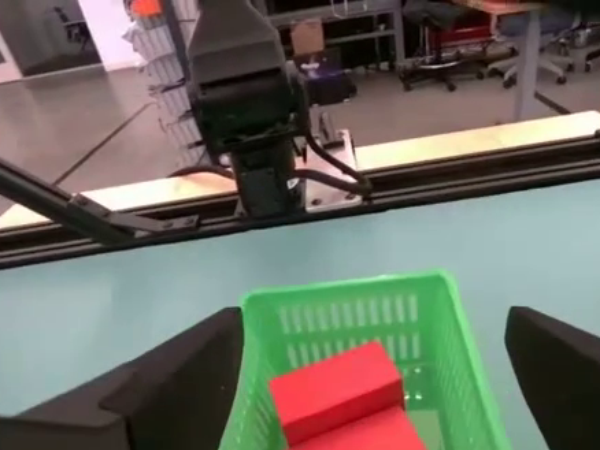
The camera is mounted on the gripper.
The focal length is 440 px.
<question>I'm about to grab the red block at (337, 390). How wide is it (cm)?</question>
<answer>2.9 centimeters.</answer>
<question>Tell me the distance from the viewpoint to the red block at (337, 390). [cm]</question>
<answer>19.1 centimeters.</answer>
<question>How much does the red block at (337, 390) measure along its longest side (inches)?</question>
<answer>2.2 inches.</answer>
